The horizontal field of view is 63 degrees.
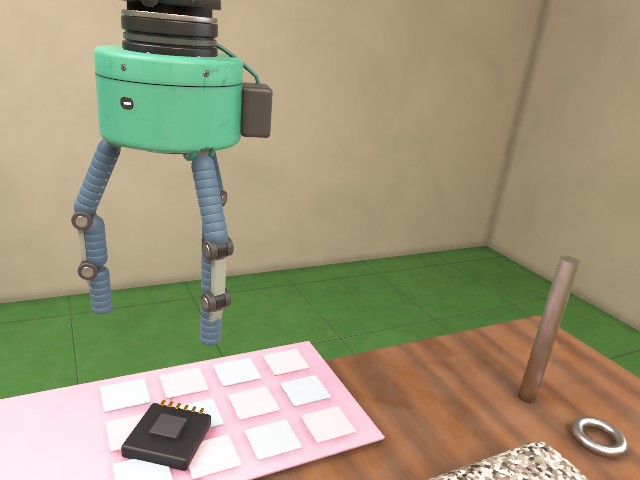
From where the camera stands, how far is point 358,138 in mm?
2366

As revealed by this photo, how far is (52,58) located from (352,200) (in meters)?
1.354

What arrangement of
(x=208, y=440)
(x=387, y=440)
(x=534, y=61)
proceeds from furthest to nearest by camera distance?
(x=534, y=61) > (x=387, y=440) > (x=208, y=440)

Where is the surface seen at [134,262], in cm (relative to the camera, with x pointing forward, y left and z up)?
(211.9, 75.6, -9.2)

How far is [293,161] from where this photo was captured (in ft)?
7.429

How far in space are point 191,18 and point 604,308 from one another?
8.321 feet

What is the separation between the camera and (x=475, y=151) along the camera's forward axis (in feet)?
8.903

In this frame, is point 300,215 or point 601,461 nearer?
point 601,461

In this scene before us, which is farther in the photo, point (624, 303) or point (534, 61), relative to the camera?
point (534, 61)

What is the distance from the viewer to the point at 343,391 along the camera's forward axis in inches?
22.83

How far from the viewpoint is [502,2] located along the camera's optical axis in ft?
7.974

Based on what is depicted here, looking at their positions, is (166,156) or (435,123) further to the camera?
(435,123)

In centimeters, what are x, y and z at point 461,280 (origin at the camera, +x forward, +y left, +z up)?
(255.4, -69.5, -19.9)

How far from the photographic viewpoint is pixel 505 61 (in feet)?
8.441

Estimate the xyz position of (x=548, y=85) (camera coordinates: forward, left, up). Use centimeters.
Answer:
(256.7, -112.7, 76.2)

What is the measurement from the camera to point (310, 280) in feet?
7.828

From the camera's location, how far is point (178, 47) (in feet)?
1.101

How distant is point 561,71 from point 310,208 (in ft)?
4.517

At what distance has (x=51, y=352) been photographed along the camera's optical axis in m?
1.711

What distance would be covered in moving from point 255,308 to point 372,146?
92.6cm

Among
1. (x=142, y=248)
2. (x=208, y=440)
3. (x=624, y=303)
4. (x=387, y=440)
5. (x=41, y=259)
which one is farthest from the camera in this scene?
(x=624, y=303)

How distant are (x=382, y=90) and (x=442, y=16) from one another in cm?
42.2

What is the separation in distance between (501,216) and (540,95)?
26.41 inches
